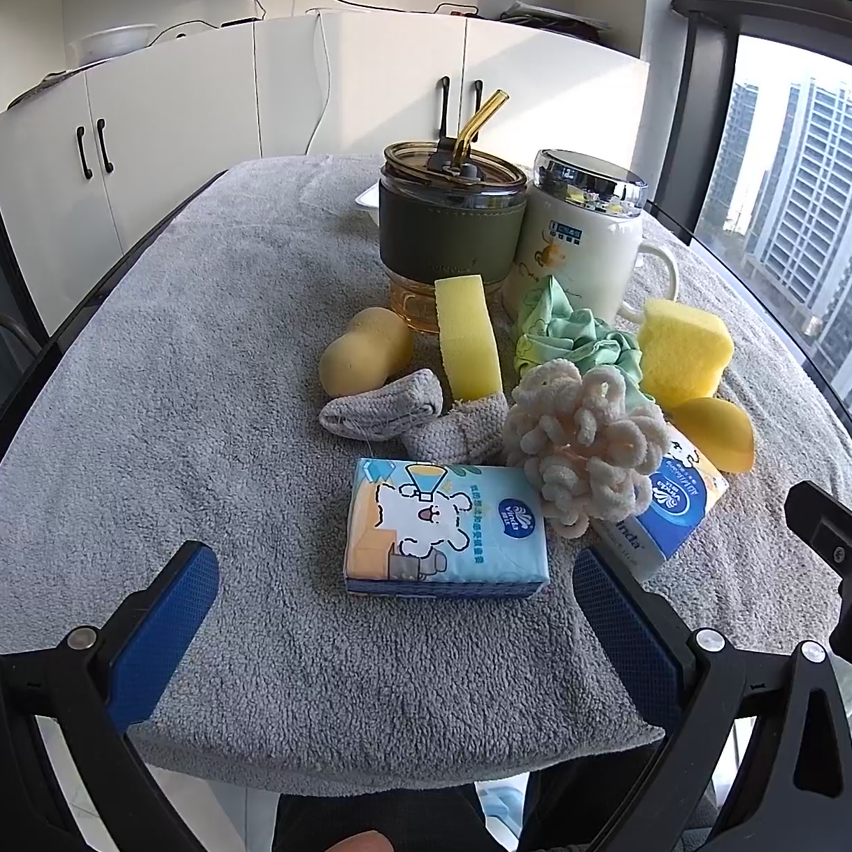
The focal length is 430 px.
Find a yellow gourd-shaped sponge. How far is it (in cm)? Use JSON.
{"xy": [362, 350], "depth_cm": 21.9}
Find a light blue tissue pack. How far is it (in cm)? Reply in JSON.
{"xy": [443, 531], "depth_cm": 15.5}
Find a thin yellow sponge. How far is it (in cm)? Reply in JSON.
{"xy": [468, 337], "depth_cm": 19.8}
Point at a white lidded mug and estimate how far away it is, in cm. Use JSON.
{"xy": [582, 239], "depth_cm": 22.2}
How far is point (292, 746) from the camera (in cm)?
12.0
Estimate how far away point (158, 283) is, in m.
0.332
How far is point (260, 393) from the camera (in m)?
0.239
